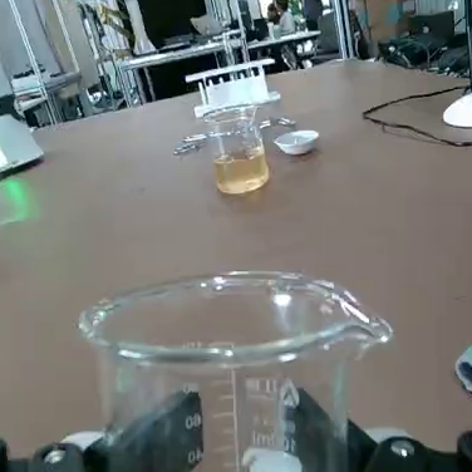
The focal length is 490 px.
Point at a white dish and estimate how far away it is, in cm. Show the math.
Location: (294, 143)
Edges: (275, 143), (316, 143)
Span in the image = 316 - 275 = 41 px
True span: about 6.2 cm
Distance from the camera = focal length * true span / span in the image = 490 * 6.2 / 41 = 74.1 cm
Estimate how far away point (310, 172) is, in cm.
65.2
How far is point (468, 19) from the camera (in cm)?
72.8
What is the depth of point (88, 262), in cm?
51.4
